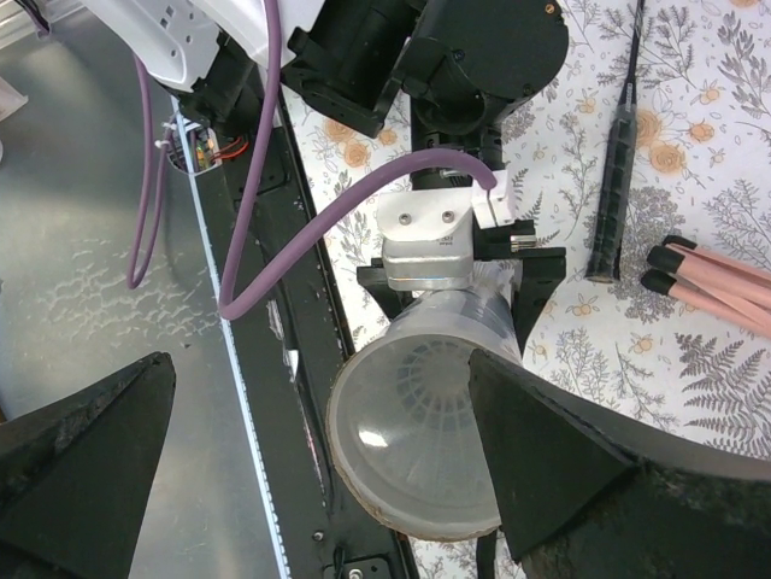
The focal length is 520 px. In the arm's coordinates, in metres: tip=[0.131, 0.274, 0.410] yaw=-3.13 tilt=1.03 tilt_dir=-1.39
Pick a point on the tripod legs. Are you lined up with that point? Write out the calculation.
Tripod legs: pixel (736, 284)
Where the gripper would land if lowered straight down: (431, 364)
Error right in the picture ≈ 0.257 m
Error up in the picture ≈ 0.064 m
Picture right, in the arm's axes = (cos(yaw), sin(yaw)) = (cos(-3.13), sin(-3.13)) = (-1.000, -0.012)
Picture up, in the arm's axes = (-sin(yaw), cos(yaw)) = (0.012, -1.000)
Move = error right × picture right + error up × picture up = 0.257 × (-1.000, -0.012) + 0.064 × (0.012, -1.000) = (-0.256, -0.067) m
New position = tip + move = (0.131, 0.274) + (-0.256, -0.067) = (-0.125, 0.207) m
Distance to move = √((-0.256)² + (-0.067)²) = 0.265 m
Lined up (within 0.02 m)? 0.265 ≥ 0.02, so no
